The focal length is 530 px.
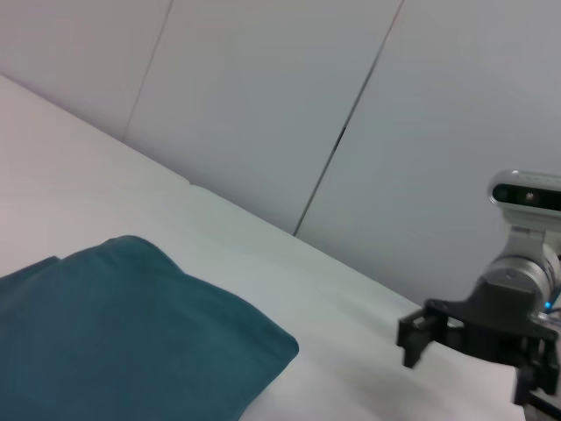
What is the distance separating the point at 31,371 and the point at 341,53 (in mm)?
678

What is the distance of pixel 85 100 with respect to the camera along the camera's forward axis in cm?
102.2

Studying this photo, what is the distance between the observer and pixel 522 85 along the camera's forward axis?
0.781 meters

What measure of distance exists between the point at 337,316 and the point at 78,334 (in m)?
0.345

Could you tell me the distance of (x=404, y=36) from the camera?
32.36 inches

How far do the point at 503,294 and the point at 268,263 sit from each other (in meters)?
0.345

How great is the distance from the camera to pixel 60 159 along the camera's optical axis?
0.749 meters

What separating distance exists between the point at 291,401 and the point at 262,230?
436 mm

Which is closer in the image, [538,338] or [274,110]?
[538,338]

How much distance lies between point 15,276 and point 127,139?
61.1 cm

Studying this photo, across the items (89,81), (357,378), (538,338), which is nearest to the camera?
(538,338)

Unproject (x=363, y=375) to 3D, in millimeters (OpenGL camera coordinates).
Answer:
(87, -160, -532)

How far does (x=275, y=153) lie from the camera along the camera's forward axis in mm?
915

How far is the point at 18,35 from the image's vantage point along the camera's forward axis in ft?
3.436

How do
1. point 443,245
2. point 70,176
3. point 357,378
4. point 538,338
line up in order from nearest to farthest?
point 538,338
point 357,378
point 70,176
point 443,245

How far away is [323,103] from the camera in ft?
2.874

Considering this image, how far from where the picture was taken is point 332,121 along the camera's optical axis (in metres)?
0.876

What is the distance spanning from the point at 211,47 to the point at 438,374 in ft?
2.088

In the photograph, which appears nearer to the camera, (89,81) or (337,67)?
(337,67)

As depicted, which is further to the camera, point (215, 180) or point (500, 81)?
point (215, 180)

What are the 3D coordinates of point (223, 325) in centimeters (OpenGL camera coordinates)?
(-4.5, -9.7, -46.4)

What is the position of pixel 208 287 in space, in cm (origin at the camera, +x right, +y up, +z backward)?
(-6.3, -6.9, -50.4)

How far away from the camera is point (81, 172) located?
0.736 meters
